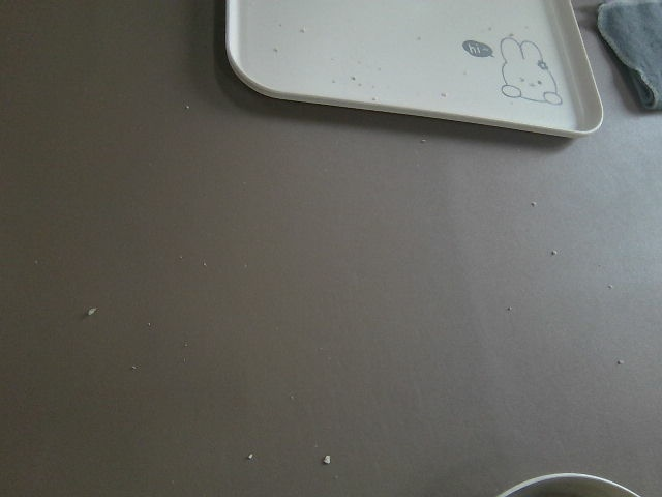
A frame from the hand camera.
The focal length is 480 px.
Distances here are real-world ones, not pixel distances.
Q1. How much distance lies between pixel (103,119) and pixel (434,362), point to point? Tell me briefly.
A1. Somewhere around 244 mm.

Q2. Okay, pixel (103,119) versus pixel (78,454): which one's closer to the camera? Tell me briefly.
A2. It's pixel (78,454).

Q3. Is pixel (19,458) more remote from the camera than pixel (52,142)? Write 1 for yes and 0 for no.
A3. 0

